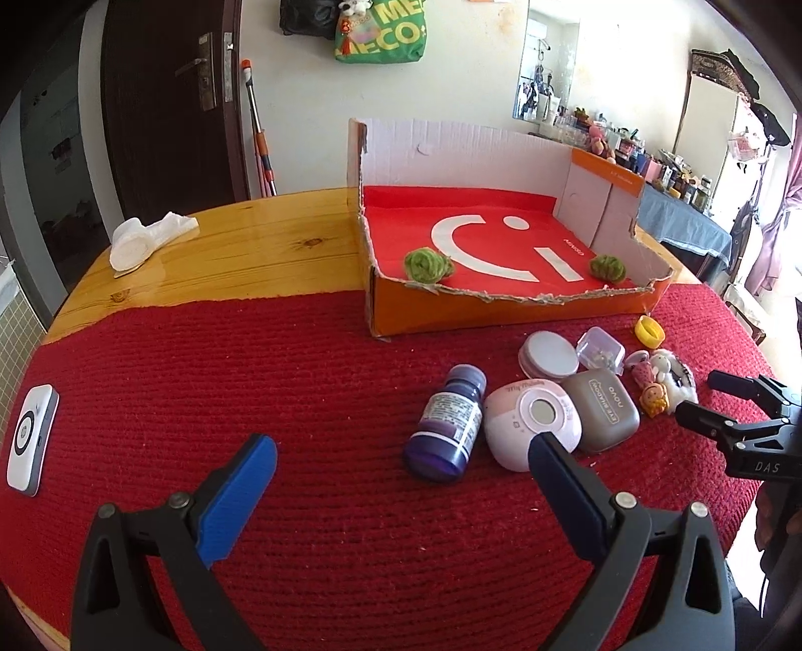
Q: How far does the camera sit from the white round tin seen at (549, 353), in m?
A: 0.166 m
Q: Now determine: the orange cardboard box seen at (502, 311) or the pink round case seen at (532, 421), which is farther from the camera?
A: the orange cardboard box
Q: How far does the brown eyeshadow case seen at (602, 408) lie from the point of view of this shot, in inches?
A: 5.2 in
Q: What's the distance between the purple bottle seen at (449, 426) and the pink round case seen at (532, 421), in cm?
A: 3.8 cm
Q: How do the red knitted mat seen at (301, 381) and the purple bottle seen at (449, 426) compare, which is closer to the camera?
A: the purple bottle
